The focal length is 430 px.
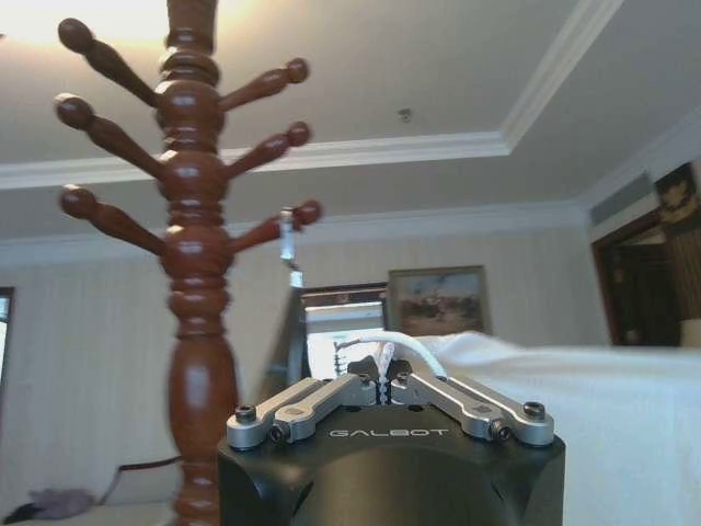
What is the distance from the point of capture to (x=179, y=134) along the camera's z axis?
51.6 centimetres

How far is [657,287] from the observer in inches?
129.39

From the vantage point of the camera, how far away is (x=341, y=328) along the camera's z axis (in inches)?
135.21

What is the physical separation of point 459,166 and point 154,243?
8.817ft

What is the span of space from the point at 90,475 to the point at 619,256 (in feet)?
14.556

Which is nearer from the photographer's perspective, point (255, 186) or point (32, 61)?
point (32, 61)

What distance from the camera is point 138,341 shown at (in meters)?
3.430

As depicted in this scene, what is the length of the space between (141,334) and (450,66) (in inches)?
116.72

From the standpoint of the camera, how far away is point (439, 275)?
358.3cm

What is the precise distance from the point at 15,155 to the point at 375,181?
2234 millimetres

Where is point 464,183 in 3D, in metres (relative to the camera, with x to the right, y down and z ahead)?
(0.827, -0.634, 3.188)

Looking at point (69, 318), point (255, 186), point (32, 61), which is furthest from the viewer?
point (69, 318)

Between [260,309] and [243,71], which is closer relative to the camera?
[243,71]

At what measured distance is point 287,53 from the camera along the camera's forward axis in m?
1.933

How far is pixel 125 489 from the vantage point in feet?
10.065

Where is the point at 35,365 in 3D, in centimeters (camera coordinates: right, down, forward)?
(-249.8, 75.6, 337.1)

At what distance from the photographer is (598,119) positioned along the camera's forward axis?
2.471 m

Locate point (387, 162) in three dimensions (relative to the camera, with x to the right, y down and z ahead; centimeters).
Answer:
(22.0, -68.4, 277.4)

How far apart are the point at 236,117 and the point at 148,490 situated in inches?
103.18

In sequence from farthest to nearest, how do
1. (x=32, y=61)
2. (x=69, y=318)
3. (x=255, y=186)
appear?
(x=69, y=318)
(x=255, y=186)
(x=32, y=61)

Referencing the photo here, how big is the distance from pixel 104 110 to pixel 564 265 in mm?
3465

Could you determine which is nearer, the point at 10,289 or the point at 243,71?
the point at 243,71

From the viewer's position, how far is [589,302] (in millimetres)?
3551
